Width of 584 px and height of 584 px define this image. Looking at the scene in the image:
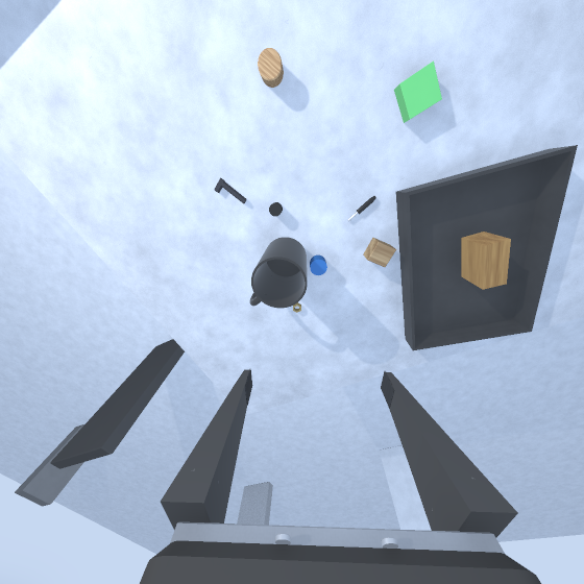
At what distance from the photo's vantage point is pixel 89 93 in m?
0.29

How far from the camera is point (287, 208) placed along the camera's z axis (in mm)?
345

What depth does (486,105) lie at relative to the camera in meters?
0.28

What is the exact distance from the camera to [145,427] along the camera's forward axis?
1.96m

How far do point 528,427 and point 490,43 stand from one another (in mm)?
2525

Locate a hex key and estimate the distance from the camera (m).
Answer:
[229, 189], 0.330 m

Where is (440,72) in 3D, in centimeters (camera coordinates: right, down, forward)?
(18.1, -26.8, 26.6)

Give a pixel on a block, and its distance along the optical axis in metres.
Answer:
(379, 252), 0.337 metres

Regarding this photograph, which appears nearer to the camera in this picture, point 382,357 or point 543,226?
point 543,226

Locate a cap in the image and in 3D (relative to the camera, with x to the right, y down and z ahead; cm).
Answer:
[275,209], at (-2.4, -12.5, 33.0)

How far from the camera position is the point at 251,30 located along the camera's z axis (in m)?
0.26

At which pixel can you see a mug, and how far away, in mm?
[281,274], 393 mm

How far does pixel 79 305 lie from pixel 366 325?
5.862 feet

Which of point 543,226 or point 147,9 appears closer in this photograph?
point 147,9

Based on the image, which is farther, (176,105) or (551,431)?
(551,431)

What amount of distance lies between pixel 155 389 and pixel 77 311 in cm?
87.5

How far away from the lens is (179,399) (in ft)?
5.80

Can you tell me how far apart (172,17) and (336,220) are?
1.023 ft

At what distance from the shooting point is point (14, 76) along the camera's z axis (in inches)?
11.43

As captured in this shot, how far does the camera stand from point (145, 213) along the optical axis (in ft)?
1.18

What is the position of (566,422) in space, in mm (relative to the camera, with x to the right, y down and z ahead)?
(2067, 985, 1644)

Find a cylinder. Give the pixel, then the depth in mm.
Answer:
[318, 265], 360 mm

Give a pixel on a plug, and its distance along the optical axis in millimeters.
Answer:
[363, 207], 332 millimeters
